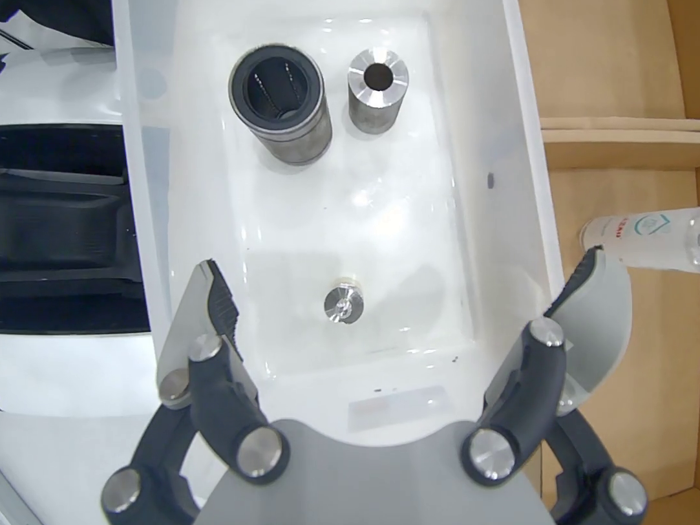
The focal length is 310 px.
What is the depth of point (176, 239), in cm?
15.5
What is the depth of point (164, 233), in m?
0.14
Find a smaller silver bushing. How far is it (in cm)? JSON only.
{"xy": [378, 74], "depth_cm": 19.2}
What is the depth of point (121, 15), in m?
0.13
